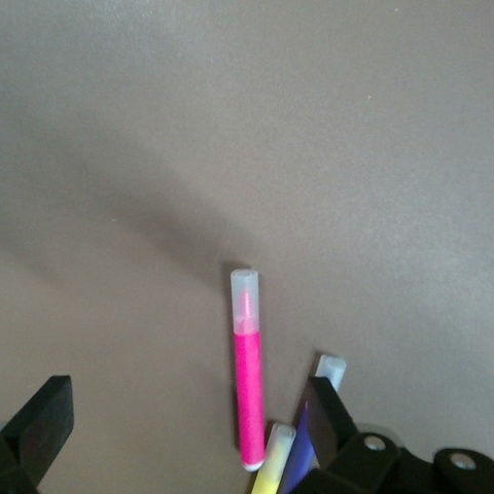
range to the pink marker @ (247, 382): 24 cm
